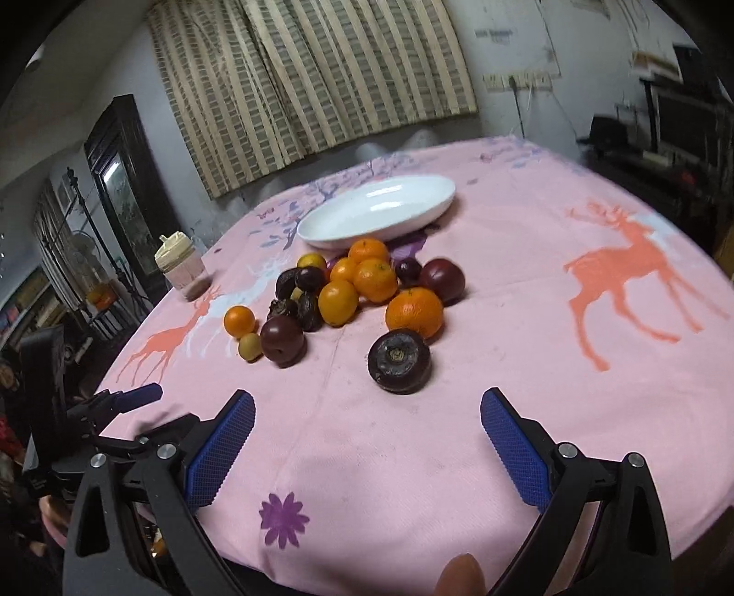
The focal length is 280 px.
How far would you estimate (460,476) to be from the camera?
0.119 meters

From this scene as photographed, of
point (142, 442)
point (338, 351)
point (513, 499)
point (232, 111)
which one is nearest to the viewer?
point (513, 499)

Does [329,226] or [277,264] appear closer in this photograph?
[277,264]

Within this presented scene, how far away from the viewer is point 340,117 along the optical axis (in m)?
1.010

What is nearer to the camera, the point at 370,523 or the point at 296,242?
the point at 370,523

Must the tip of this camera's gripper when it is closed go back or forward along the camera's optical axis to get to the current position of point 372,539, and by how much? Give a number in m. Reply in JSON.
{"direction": "back", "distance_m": 0.026}

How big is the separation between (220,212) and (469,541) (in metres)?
1.811

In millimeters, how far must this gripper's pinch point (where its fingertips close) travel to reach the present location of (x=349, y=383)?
76

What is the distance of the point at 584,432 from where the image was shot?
0.111 metres

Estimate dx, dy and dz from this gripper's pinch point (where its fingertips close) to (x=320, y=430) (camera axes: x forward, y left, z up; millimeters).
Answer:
(44, 33, -42)

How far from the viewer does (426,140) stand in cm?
110.5

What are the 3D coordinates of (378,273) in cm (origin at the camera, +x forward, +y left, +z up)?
(25.3, -0.9, 3.5)

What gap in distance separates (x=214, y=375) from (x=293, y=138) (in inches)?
43.84

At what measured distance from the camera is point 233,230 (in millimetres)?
745

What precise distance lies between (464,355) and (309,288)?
163 mm

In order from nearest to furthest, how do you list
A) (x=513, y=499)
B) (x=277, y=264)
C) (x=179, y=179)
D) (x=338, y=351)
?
(x=513, y=499), (x=338, y=351), (x=277, y=264), (x=179, y=179)

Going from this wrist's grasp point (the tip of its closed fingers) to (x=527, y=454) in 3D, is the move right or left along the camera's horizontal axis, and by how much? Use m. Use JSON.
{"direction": "right", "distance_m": 0.047}

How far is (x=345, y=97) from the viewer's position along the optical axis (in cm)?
100.0

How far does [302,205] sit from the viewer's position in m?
0.680

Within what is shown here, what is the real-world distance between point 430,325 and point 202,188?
5.735 feet

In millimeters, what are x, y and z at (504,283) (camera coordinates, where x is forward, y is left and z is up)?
(229, -120, 26)

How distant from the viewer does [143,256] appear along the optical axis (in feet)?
4.826

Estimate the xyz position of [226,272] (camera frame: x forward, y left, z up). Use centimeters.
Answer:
(49.8, 27.8, 7.8)

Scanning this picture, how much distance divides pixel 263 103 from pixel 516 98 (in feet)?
3.737

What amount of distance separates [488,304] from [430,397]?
0.314 feet

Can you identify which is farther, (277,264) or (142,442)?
(277,264)

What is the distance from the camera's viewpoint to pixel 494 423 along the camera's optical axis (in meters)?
0.096
